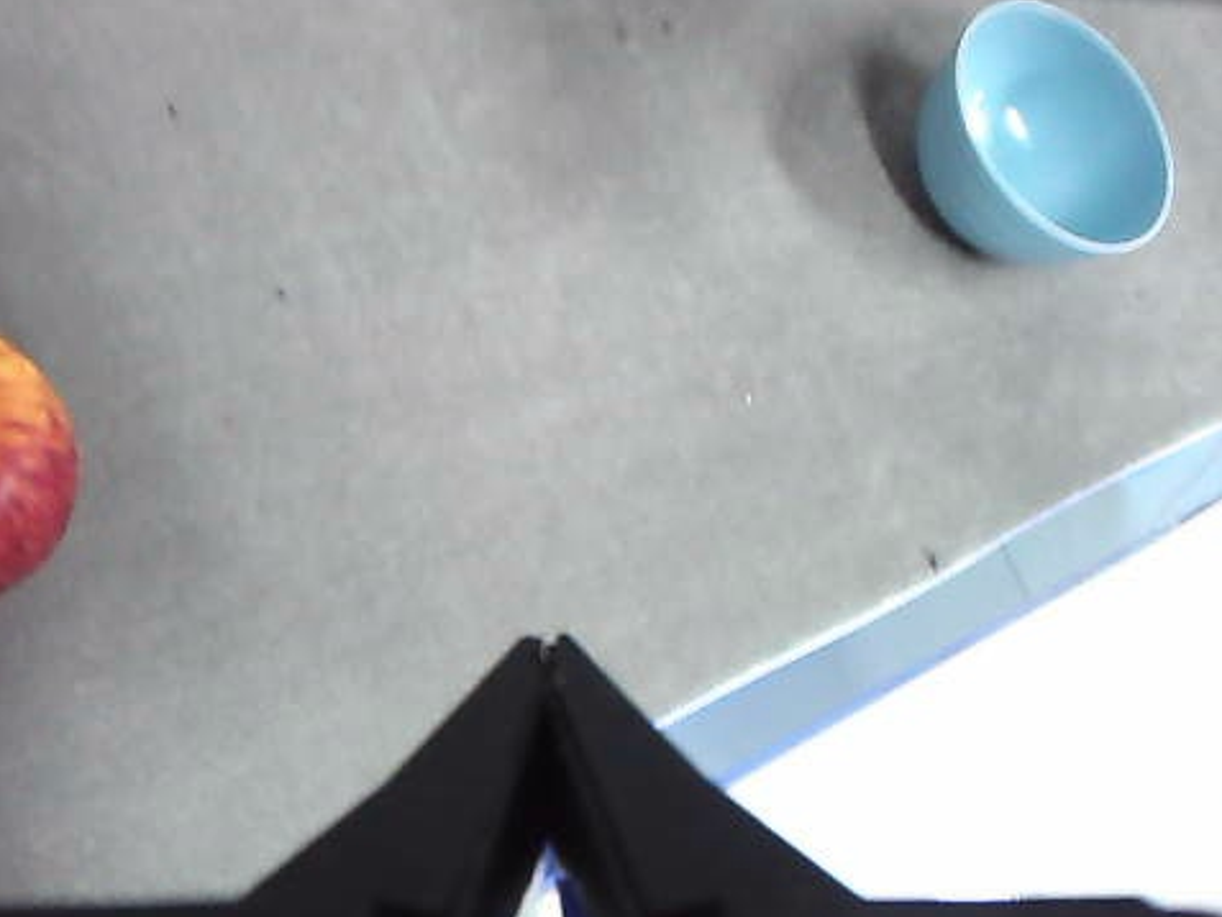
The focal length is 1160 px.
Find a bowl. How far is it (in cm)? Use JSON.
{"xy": [1043, 131], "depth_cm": 55.7}
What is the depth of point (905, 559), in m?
0.466
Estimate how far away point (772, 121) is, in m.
0.511
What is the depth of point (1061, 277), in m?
0.558
